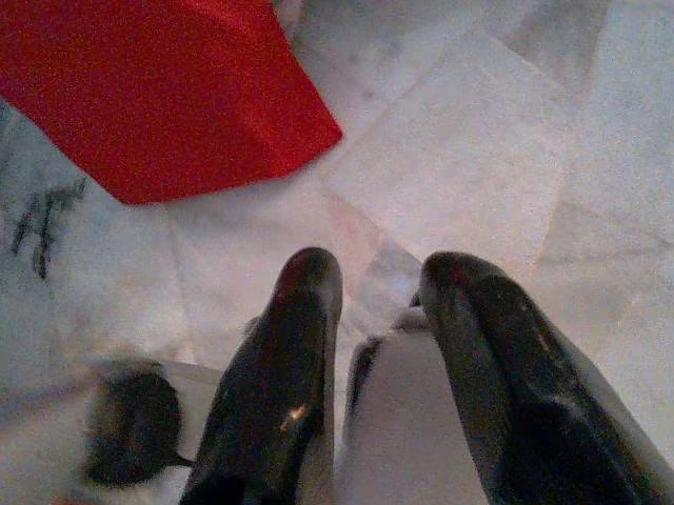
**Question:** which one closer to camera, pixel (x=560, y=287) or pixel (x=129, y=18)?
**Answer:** Pixel (x=129, y=18)

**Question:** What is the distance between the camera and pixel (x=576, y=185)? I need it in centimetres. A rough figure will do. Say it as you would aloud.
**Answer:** Fifty-four centimetres

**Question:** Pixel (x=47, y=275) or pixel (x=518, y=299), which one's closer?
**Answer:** Pixel (x=518, y=299)

